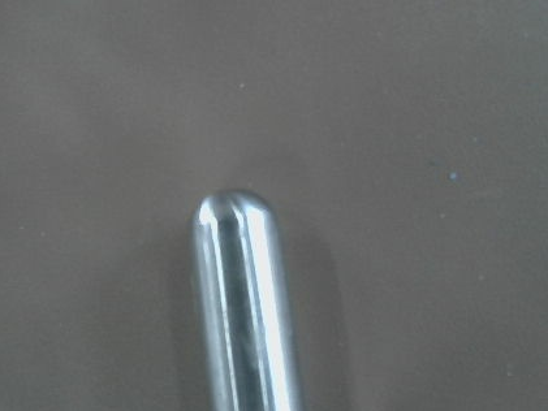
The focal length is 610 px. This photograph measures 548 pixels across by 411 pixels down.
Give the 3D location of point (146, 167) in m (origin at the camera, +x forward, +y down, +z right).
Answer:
(0.174, -0.011, -0.037)

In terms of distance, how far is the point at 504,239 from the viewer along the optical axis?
0.163 m

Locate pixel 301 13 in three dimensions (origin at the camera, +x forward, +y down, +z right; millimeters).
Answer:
(170, -54, 8)

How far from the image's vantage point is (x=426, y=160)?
0.543 ft

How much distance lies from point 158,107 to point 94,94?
2.0 cm

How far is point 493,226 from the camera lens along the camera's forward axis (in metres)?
0.163

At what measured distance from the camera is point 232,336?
164 millimetres

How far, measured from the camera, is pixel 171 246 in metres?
0.173

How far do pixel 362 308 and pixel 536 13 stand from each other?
0.090 metres

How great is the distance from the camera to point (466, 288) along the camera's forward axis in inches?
6.45

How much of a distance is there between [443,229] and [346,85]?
4.7cm

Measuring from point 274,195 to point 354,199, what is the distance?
0.072ft

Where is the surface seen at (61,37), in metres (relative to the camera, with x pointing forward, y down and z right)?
(0.178, -0.051, -0.064)

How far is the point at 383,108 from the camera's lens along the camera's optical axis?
0.548ft

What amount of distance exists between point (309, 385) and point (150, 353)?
46 mm

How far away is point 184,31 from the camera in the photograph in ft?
0.570

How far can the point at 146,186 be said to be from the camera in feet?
0.572

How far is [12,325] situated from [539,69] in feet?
0.542
